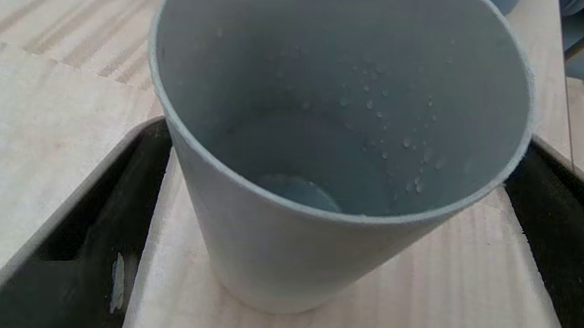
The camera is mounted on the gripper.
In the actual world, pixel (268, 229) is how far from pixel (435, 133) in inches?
2.5
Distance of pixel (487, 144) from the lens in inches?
3.9
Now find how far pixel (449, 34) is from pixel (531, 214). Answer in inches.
1.9
